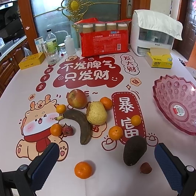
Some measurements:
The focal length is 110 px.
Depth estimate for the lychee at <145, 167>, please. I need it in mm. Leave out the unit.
227
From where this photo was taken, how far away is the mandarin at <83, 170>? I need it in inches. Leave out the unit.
9.0
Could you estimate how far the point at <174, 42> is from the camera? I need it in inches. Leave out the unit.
95.5
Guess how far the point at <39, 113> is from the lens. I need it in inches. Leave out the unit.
15.6
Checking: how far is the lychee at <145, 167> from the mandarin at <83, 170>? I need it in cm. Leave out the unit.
15.7
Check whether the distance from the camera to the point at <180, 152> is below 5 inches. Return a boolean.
false
